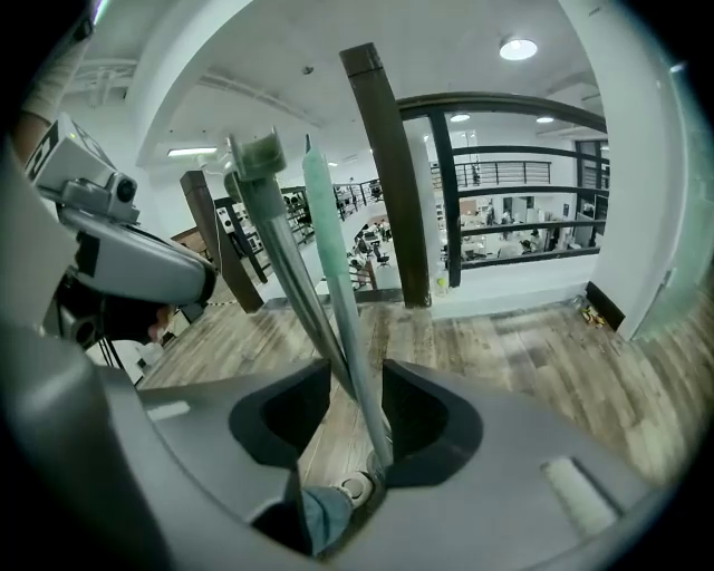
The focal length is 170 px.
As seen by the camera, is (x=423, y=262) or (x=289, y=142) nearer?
(x=423, y=262)

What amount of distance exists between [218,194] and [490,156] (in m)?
8.32

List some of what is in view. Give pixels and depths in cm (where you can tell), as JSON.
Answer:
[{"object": "light green broom handle", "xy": [335, 279]}, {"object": "grey capped handle", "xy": [273, 240]}, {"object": "dark post", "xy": [389, 168], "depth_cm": 59.4}]

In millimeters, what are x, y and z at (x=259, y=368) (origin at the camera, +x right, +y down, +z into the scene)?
(-546, 499, 796)

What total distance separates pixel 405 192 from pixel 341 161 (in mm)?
5285

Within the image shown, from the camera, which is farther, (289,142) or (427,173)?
(289,142)

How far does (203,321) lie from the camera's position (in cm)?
144.9

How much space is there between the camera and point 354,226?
4138 mm

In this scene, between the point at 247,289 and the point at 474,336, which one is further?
the point at 247,289

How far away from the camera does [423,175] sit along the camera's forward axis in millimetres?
646

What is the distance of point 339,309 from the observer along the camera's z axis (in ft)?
0.31

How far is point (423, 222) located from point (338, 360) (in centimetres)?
71.8

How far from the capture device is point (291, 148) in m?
4.43

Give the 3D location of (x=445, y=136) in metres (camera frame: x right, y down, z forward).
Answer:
(0.344, -0.558, 0.499)

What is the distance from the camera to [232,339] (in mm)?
1076

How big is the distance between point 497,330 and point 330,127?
603.0 cm

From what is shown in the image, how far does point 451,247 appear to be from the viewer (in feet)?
2.40

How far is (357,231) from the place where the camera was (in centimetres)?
418.0
